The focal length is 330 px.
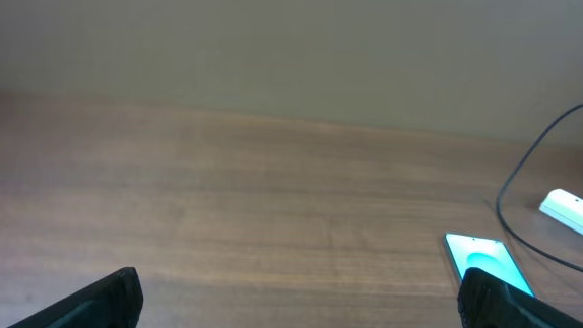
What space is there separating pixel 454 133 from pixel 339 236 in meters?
0.42

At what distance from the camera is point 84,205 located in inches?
14.19

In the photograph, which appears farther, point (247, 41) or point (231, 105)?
point (231, 105)

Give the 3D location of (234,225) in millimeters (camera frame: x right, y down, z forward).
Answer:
(-61, 67, 357)

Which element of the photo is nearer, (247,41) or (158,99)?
(247,41)

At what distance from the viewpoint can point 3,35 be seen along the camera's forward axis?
547 millimetres

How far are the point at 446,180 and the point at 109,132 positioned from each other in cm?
51.4

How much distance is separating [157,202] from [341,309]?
0.762 ft

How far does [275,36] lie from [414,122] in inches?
12.19

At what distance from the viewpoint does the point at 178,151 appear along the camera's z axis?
477 mm

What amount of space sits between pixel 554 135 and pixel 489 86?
20.3 cm

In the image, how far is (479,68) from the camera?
22.81 inches

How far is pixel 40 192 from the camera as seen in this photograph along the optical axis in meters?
0.37

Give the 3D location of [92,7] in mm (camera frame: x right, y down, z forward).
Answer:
(-309, -244, 525)

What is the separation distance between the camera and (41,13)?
0.53 m

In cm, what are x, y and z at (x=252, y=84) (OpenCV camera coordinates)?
(-6.9, -14.1, 59.2)

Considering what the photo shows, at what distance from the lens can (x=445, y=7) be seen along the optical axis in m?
0.52

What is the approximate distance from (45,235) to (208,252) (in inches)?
6.12

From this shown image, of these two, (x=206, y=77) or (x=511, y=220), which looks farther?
(x=206, y=77)

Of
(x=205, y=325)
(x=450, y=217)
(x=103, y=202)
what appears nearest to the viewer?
(x=205, y=325)

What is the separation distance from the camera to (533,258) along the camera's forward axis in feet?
1.18

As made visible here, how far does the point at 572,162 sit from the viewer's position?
0.60 m

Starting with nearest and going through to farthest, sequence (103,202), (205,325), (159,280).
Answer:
(205,325), (159,280), (103,202)
